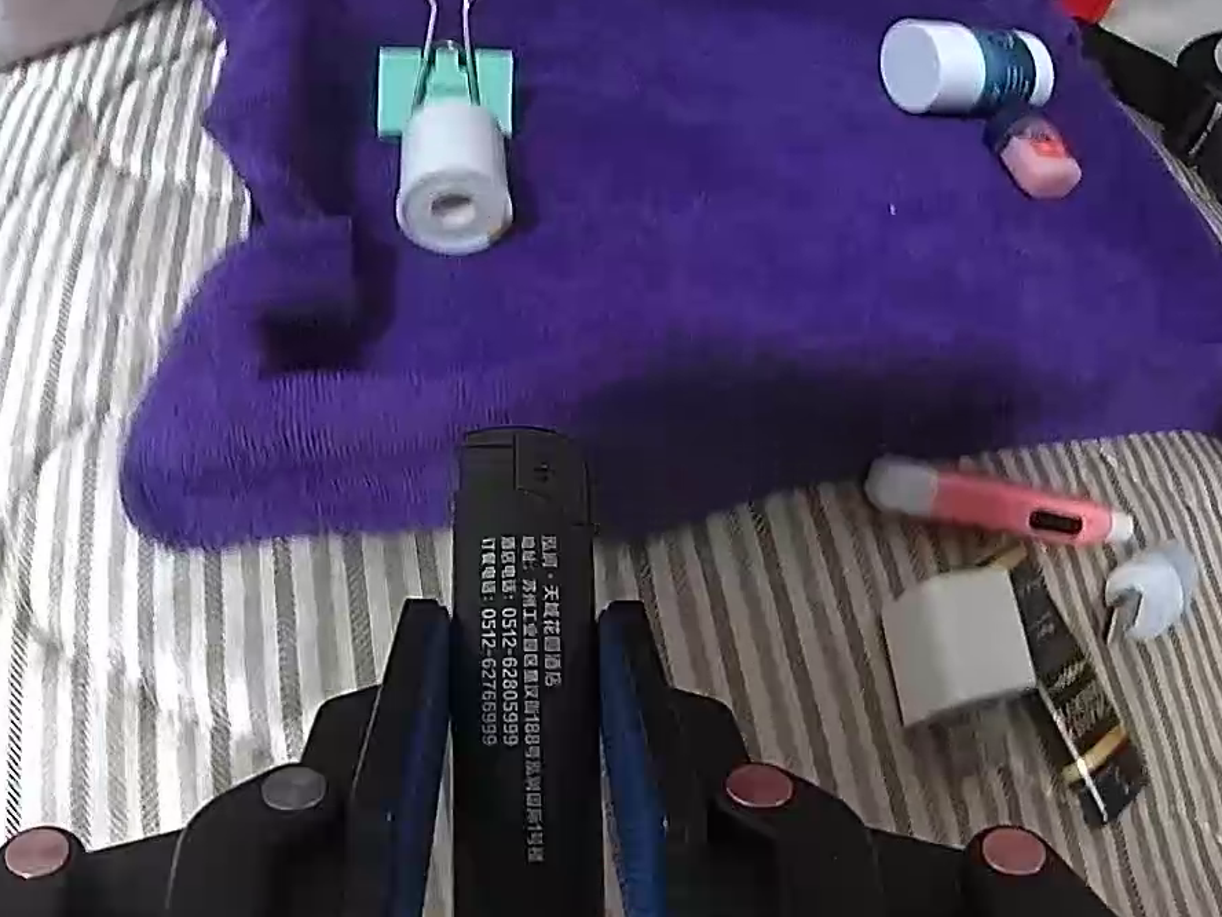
narrower than 40 mm, the white roll at (453, 190)?
(A) Yes
(B) No
Answer:
A
Give me the longest visible dimension of the white roll at (453, 190).
(A) 82 mm
(B) 43 mm
(C) 157 mm
(D) 301 mm
Answer:
B
Camera distance of the purple towel at (752, 278)?
(A) 232 mm
(B) 744 mm
(C) 416 mm
(D) 1331 mm
Answer:
A
